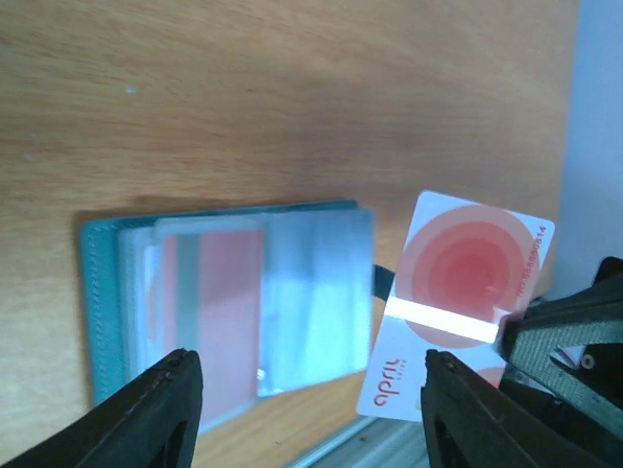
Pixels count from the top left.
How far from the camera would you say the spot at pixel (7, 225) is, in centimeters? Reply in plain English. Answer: The camera is separated from the spot at pixel (7, 225) by 13.1cm.
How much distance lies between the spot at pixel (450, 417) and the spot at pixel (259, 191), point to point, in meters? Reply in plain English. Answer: The distance of the spot at pixel (450, 417) from the spot at pixel (259, 191) is about 0.145m.
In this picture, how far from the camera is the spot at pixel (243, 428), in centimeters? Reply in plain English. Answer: The camera sees the spot at pixel (243, 428) at a depth of 21.5cm.
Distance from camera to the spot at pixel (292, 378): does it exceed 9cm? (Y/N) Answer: Y
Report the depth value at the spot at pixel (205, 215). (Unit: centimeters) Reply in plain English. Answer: The camera is separated from the spot at pixel (205, 215) by 18.2cm.
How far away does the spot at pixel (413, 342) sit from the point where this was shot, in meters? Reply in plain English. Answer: From the lens, the spot at pixel (413, 342) is about 0.147m away.
